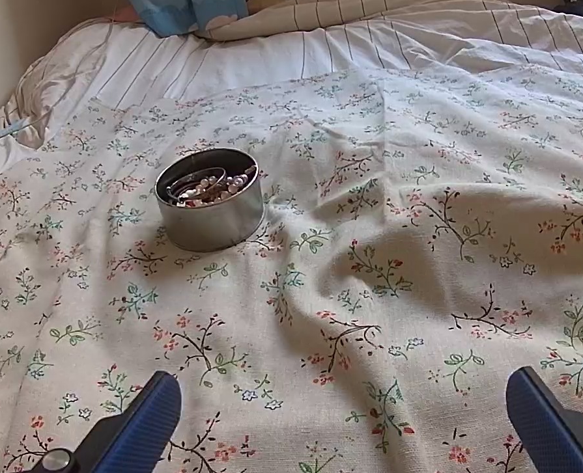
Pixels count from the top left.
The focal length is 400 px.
In this image, the depth of the surface at x=580, y=166 is roughly 29.7 cm.
The depth at the surface at x=109, y=86 is 74.1 cm.
The surface at x=96, y=159 lies at roughly 52.4 cm from the camera.
The front-to-back separation from the surface at x=104, y=289 back to the surface at x=313, y=77 is 33.1 cm.
From where the picture was taken, the surface at x=460, y=0 is about 75.1 cm away.
The distance from the camera to the surface at x=157, y=218 is 39.2 cm.
